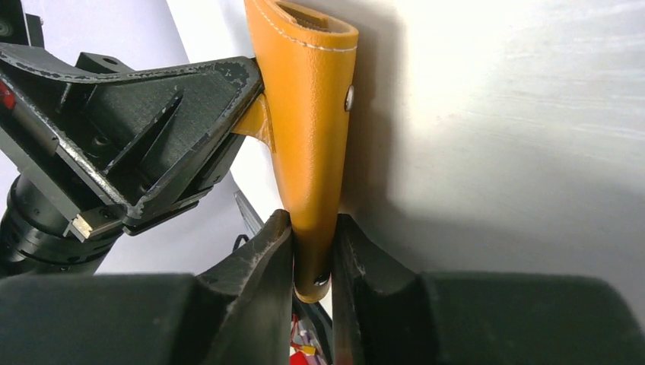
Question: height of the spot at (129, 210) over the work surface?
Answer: Relative to the work surface, the height of the spot at (129, 210) is 8.5 centimeters.

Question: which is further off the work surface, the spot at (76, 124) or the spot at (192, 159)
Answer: Of the spot at (76, 124) and the spot at (192, 159), the spot at (76, 124) is higher.

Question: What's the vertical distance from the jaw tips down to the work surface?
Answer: The fingertips are 1.6 centimeters off the work surface.

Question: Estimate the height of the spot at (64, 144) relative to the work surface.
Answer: Measured up from the work surface, the spot at (64, 144) is at 10.0 centimeters.

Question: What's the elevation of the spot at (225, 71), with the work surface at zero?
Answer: The spot at (225, 71) is 3.0 centimeters above the work surface.

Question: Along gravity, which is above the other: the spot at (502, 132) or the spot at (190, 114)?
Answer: Of the spot at (502, 132) and the spot at (190, 114), the spot at (190, 114) is higher.

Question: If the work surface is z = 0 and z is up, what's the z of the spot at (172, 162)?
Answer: Measured up from the work surface, the spot at (172, 162) is at 6.2 centimeters.

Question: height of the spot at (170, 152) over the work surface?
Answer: Relative to the work surface, the height of the spot at (170, 152) is 6.2 centimeters.

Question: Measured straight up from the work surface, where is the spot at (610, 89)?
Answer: Relative to the work surface, the height of the spot at (610, 89) is 0.0 centimeters.

